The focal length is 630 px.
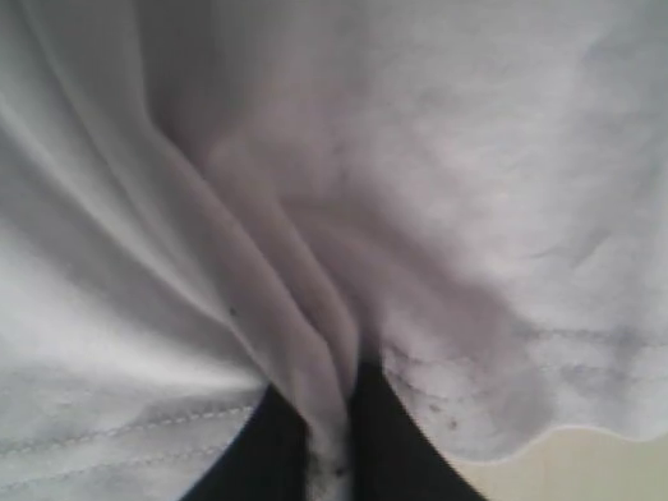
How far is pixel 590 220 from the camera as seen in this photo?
0.383 ft

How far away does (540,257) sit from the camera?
118 mm

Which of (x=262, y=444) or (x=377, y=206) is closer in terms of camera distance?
(x=262, y=444)

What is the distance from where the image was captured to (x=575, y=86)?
107 millimetres

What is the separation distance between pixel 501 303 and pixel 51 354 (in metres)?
0.083

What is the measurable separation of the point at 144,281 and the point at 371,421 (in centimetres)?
4.6

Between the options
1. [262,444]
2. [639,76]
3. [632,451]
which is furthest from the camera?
[632,451]

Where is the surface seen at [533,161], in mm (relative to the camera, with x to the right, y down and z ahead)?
(35, -16, 111)

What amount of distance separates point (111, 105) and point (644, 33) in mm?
87

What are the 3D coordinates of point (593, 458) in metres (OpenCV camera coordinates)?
(0.057, 0.046, 0.142)

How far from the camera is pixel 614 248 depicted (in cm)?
12.0

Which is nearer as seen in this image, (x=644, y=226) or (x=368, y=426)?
(x=368, y=426)

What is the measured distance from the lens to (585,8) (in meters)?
0.102

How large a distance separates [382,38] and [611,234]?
2.24 inches

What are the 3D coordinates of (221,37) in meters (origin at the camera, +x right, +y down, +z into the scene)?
(-0.017, -0.032, 0.095)

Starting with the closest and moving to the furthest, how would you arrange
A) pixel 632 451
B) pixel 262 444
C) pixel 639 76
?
1. pixel 262 444
2. pixel 639 76
3. pixel 632 451

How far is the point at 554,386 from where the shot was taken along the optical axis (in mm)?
128

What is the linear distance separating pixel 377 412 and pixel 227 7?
0.212ft

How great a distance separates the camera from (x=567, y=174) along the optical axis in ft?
0.369

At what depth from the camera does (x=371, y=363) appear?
116mm

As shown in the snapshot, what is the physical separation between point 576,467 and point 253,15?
0.117 meters

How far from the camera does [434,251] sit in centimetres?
11.5

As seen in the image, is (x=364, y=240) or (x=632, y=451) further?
(x=632, y=451)
